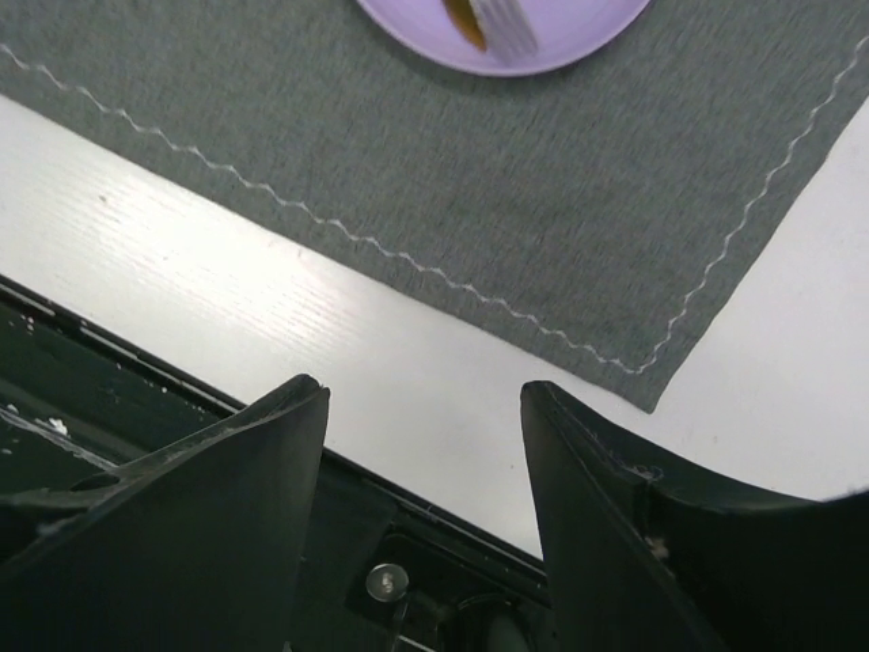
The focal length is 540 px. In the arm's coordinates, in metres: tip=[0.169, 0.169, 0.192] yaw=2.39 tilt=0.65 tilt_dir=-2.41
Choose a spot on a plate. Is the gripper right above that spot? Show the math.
Plate: pixel (572, 27)
Spot straight below the gripper: (407, 287)
Offset right in the image ≈ 0.092 m
Offset up in the image ≈ 0.148 m
Image right, in the arm's axes = (cos(yaw), sin(yaw)) = (cos(2.39), sin(2.39)) = (-0.731, 0.683)
Image up, in the arm's axes = (-sin(yaw), cos(yaw)) = (-0.683, -0.731)
Move = offset right × image right + offset up × image up = 0.092 × (-0.731, 0.683) + 0.148 × (-0.683, -0.731) = (-0.168, -0.045) m
Target = tip + move = (0.169, 0.169) + (-0.168, -0.045) = (0.001, 0.124) m
Length of the move = √((-0.168)² + (-0.045)²) = 0.174 m
Lined up (within 0.02 m)? 0.174 ≥ 0.02, so no
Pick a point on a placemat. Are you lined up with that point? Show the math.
Placemat: pixel (584, 209)
Spot straight below the gripper: (407, 287)
Offset right in the image ≈ 0.110 m
Offset up in the image ≈ 0.048 m
Image right, in the arm's axes = (cos(yaw), sin(yaw)) = (cos(2.39), sin(2.39)) = (-0.731, 0.683)
Image up, in the arm's axes = (-sin(yaw), cos(yaw)) = (-0.683, -0.731)
Move = offset right × image right + offset up × image up = 0.110 × (-0.731, 0.683) + 0.048 × (-0.683, -0.731) = (-0.113, 0.040) m
Target = tip + move = (0.169, 0.169) + (-0.113, 0.040) = (0.056, 0.209) m
Length of the move = √((-0.113)² + 0.040²) = 0.120 m
Lined up (within 0.02 m)? 0.120 ≥ 0.02, so no
